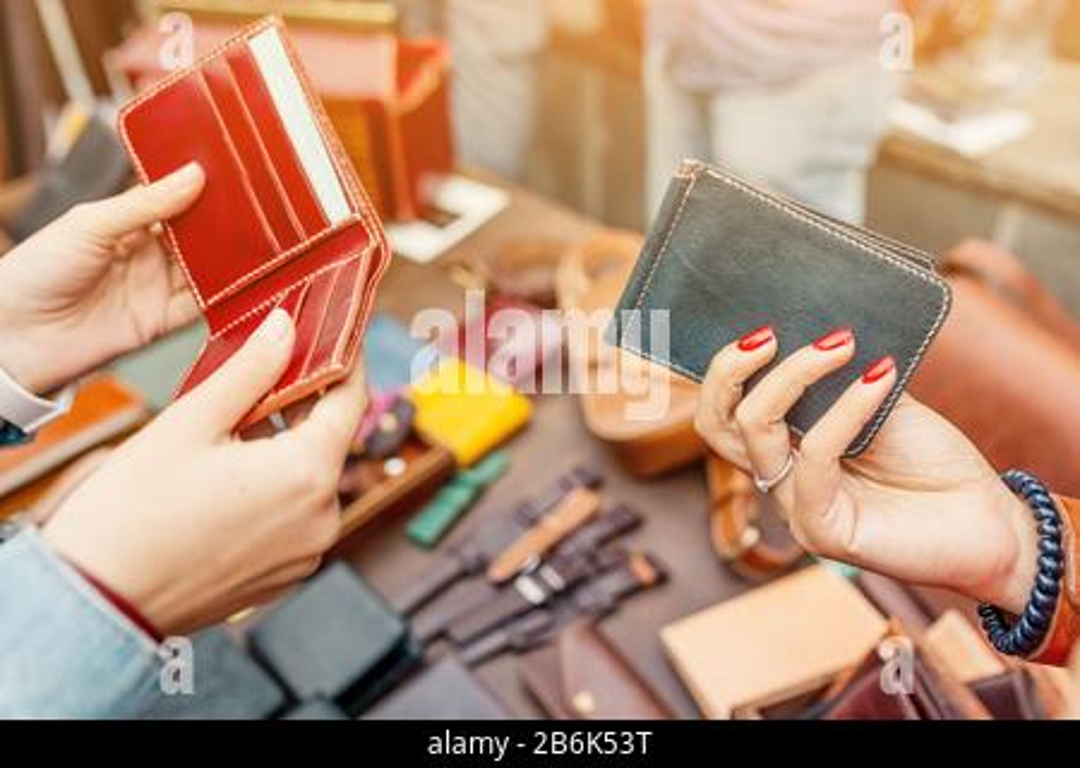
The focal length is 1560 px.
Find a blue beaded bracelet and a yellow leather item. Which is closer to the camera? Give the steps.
Blue beaded bracelet: pixel (1045, 577), depth ≈ 55.2 cm
Yellow leather item: pixel (466, 411), depth ≈ 86.4 cm
Comparison: 55.2 < 86.4
Closer to the camera: blue beaded bracelet
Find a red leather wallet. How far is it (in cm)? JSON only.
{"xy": [265, 210], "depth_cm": 60.1}
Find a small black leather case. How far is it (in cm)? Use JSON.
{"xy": [776, 286], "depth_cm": 54.5}
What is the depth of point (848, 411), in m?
0.546
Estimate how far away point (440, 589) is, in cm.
78.3
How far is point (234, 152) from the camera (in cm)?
60.4
